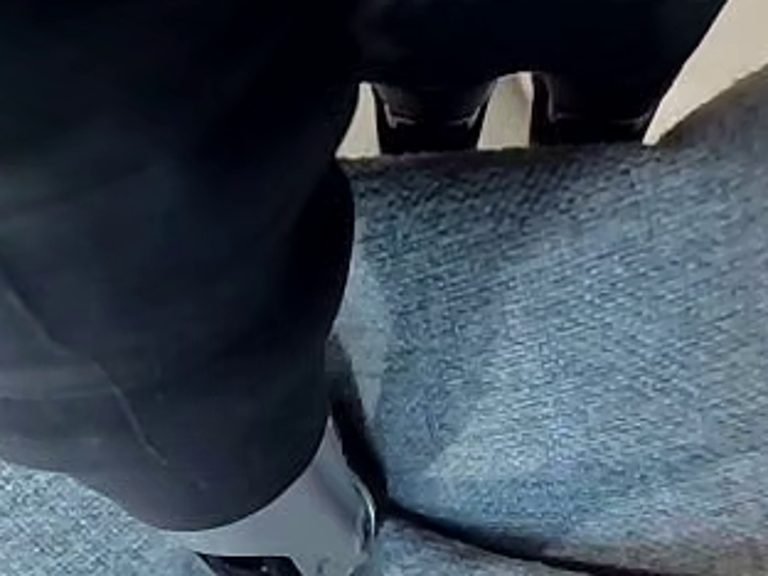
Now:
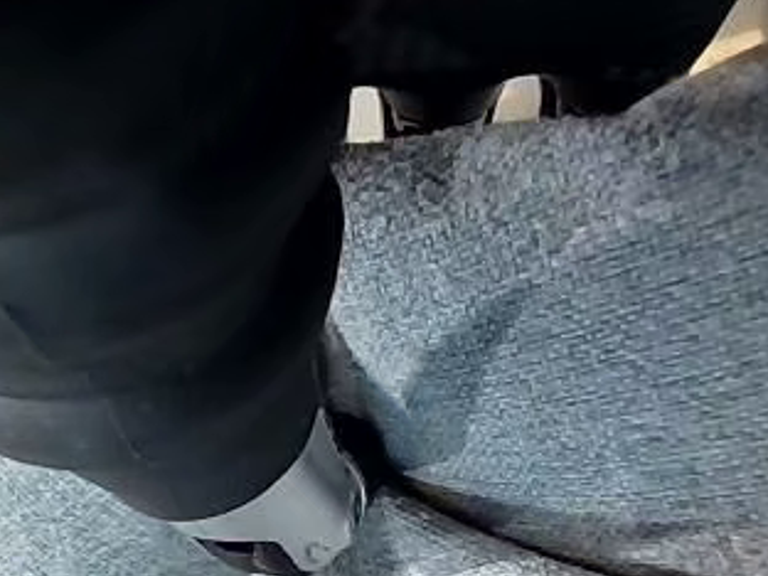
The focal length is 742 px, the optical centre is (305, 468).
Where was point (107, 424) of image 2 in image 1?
on the gripper
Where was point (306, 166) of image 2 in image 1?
on the gripper
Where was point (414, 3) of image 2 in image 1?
on the gripper
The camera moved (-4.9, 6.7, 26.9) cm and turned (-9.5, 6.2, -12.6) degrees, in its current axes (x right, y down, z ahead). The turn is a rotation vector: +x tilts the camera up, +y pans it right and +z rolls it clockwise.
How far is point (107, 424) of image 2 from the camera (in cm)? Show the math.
In image 1: it moves with the camera, so can't triangulate
Depth: about 6.7 cm
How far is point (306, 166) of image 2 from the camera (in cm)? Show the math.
In image 1: it moves with the camera, so can't triangulate
Depth: about 6.0 cm
